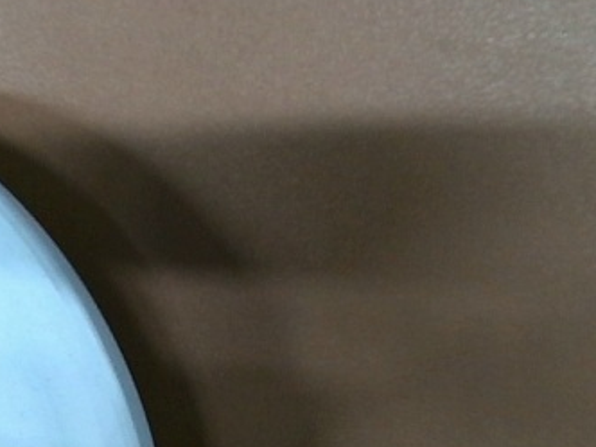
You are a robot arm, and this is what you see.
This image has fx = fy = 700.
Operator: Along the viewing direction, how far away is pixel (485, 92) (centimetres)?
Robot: approximately 13.0 cm
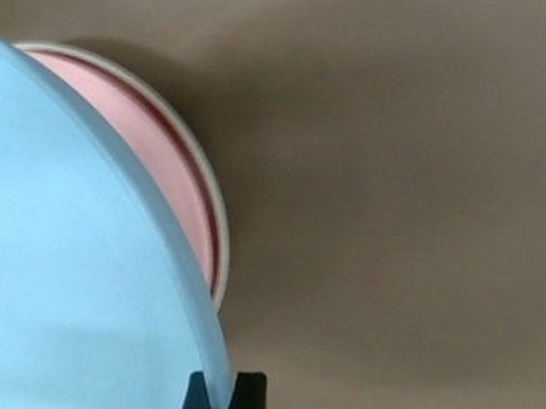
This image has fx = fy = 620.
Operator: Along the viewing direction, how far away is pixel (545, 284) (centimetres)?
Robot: approximately 30.5 cm
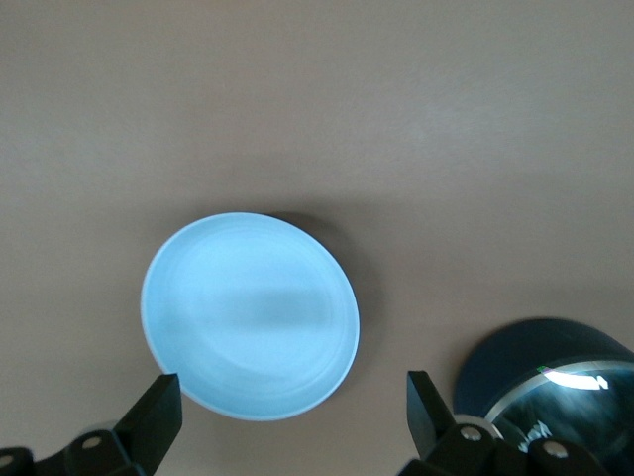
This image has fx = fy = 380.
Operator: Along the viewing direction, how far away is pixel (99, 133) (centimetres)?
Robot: approximately 35.9 cm
